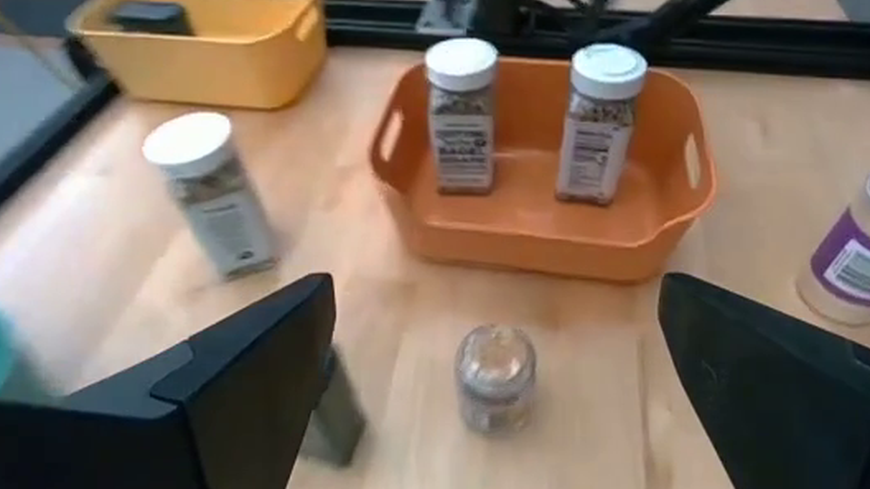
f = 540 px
if the hand moves 60 cm straight ahead, does it still fall short of the white-topped jar located at (460, 58)
Return JSON. Answer: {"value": false}
Looking through the gripper camera, what's the vertical distance between the gripper's aim line and the white-topped jar located at (460, 58), in cm? Round it. Return JSON. Count up as positive. Answer: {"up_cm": 3}
How big is the gap between the gripper tips and the white-lidded jar located at (188, 147), in cm? Round it. Return JSON. Answer: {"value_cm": 25}
Should the jaws be shifted right to match up with the orange tray located at (500, 214)? Return JSON. Answer: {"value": true}
